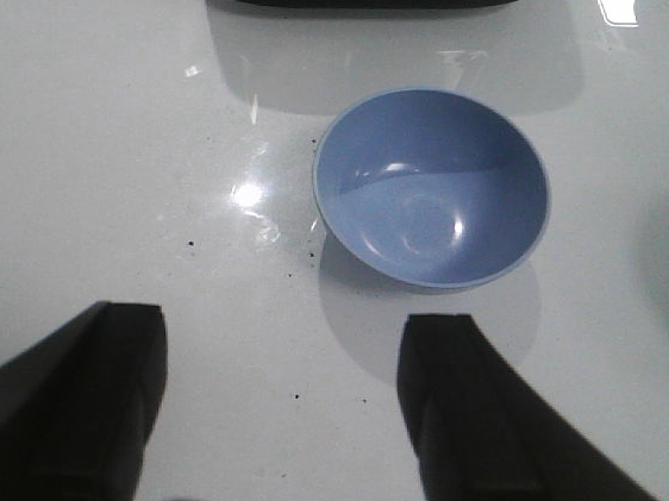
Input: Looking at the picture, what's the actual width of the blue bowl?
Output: 13.4 cm
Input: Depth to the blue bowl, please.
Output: 39.5 cm
